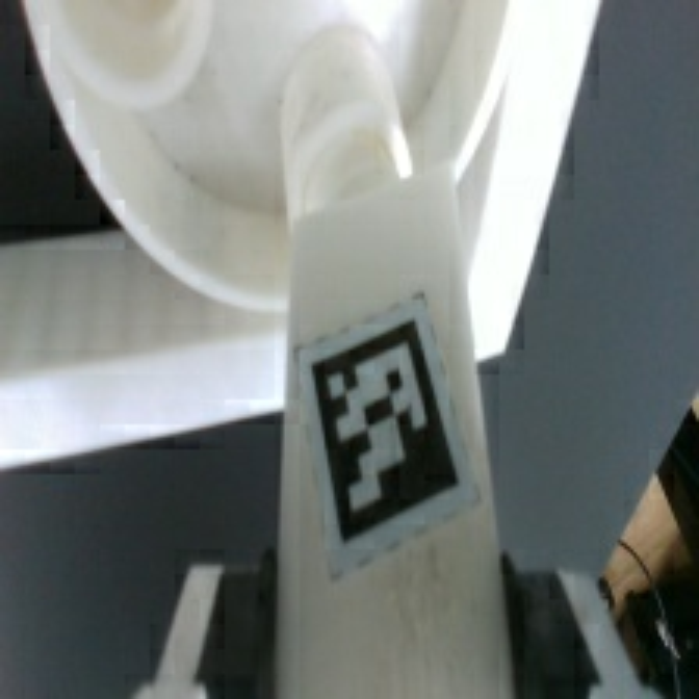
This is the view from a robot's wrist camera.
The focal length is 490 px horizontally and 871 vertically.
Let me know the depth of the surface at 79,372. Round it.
13 cm
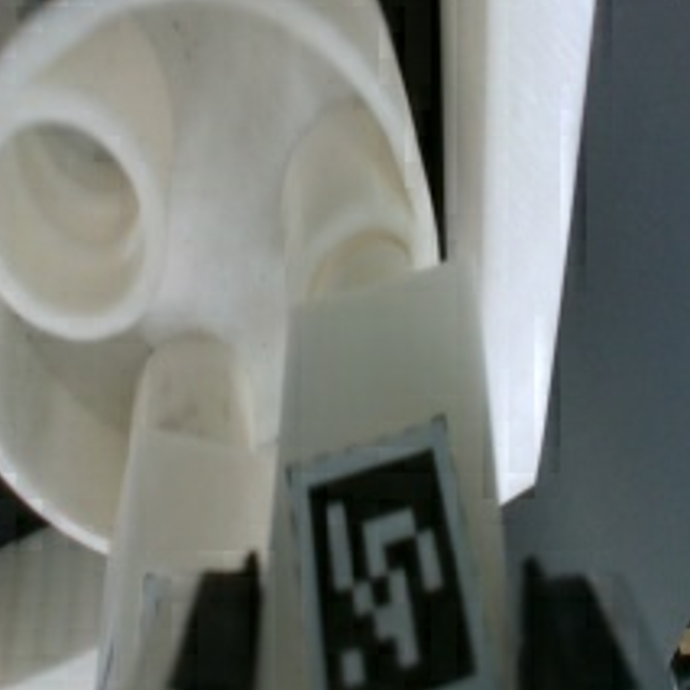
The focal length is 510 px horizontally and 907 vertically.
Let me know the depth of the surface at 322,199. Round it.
11 cm
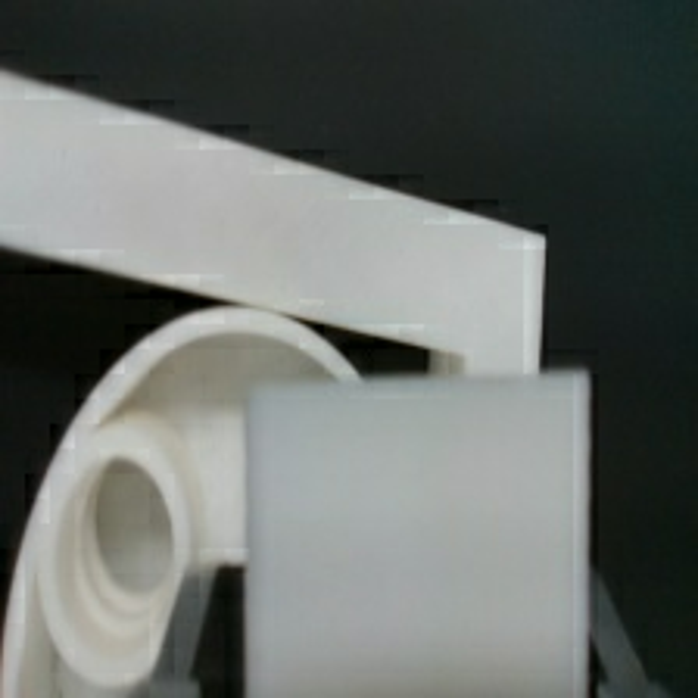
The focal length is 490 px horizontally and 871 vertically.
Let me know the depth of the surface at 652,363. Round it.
17 cm
